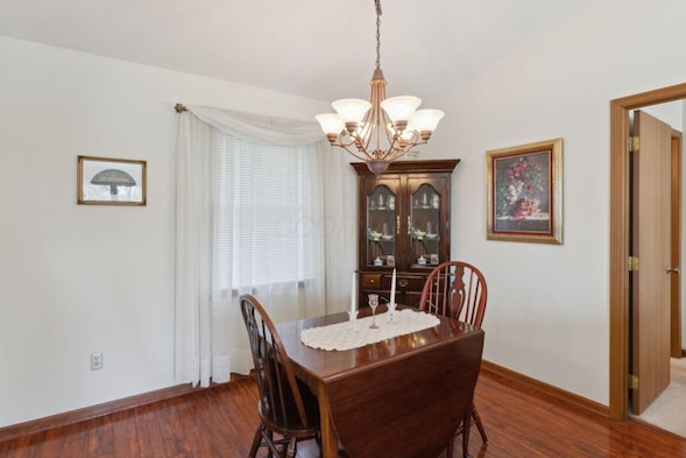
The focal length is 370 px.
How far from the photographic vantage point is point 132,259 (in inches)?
102

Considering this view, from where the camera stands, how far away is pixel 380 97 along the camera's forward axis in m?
2.00

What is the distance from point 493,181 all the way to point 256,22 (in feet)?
7.10

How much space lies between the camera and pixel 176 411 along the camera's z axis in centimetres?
253

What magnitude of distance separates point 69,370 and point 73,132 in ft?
4.97

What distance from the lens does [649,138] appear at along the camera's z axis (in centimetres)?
242

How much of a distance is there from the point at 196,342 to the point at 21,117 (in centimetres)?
181

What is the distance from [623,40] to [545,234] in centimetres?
133

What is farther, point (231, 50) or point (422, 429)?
point (231, 50)

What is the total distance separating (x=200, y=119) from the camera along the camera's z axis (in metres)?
2.76

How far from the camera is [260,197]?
3.13 meters

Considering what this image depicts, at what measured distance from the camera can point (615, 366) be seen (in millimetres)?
2407

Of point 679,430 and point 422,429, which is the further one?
point 679,430

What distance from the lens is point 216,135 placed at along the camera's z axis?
9.37ft

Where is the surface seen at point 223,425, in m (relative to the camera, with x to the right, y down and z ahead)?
(-0.75, 1.23, 2.34)

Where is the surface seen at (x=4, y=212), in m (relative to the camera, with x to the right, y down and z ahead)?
(-1.99, -0.10, 2.20)

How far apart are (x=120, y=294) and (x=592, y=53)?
3.57m

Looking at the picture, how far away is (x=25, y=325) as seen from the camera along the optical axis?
2.28 metres

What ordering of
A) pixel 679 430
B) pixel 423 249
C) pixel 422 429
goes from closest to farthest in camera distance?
pixel 422 429
pixel 679 430
pixel 423 249

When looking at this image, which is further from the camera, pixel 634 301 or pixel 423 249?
pixel 423 249

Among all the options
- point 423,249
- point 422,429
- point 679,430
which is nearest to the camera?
point 422,429

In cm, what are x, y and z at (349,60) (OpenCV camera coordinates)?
(6, -133, 291)

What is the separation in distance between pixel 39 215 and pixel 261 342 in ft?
5.67
